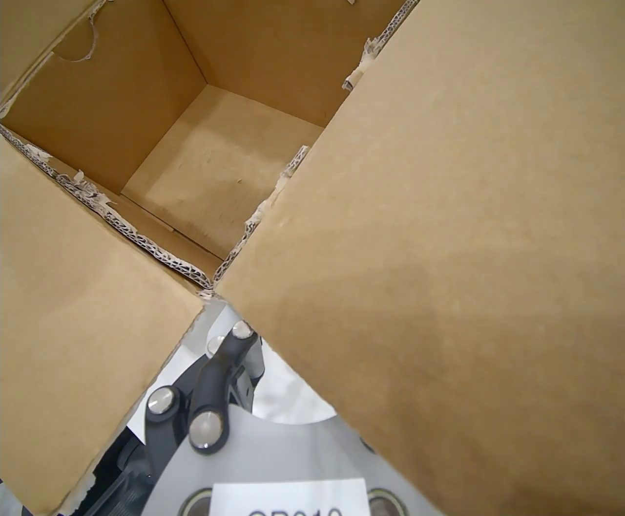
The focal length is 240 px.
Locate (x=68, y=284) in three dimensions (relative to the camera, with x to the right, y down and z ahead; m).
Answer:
(-0.114, 0.011, 0.114)

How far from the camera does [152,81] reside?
289 mm

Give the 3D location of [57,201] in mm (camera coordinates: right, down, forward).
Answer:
(-141, -37, 132)

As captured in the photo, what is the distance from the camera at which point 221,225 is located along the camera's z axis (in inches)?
11.46

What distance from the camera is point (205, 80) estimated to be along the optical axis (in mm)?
348

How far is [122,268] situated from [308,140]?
267 millimetres

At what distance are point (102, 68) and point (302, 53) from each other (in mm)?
222

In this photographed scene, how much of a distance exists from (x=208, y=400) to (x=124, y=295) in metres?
0.073

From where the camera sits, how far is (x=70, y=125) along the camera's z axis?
0.800ft

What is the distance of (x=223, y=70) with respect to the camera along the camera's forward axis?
0.303 m

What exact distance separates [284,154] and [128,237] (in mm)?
228

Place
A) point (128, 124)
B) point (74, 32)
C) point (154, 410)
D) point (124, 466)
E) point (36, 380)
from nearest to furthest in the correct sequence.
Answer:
point (154, 410)
point (36, 380)
point (74, 32)
point (128, 124)
point (124, 466)

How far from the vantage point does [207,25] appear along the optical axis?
0.245m

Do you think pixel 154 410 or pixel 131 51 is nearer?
pixel 154 410

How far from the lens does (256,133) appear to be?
0.319m

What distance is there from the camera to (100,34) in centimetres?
22.1

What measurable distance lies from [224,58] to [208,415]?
37.6 cm

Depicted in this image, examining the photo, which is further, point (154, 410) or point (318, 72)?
point (318, 72)

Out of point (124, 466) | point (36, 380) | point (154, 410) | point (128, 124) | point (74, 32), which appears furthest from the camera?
point (124, 466)

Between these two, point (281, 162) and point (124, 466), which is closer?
point (281, 162)

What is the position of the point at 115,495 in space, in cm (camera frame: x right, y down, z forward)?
(-44.4, 56.4, 53.6)

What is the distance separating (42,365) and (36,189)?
0.357ft

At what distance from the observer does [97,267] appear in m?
0.115
